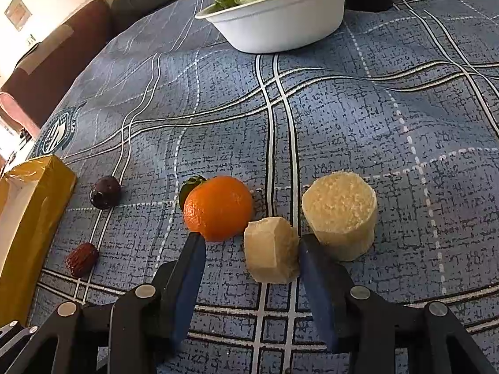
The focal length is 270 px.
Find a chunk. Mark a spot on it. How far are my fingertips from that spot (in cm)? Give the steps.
Where the fingertips would meet: at (252, 244), depth ~ 12.9 cm
Chunk: at (270, 255), depth ~ 10.6 cm
Ahead = object depth - fingertip depth = 10.6 - 12.9 = -2.3 cm
Right of the fingertips ~ 0.7 cm
Down from the fingertips ~ -0.2 cm
Total distance = sqrt(ahead**2 + right**2 + down**2) = sqrt((-2.3)**2 + 0.7**2 + (-0.2)**2) = 2.4 cm
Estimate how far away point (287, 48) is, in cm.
20.4
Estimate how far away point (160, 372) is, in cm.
11.1
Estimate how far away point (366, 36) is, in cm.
19.4
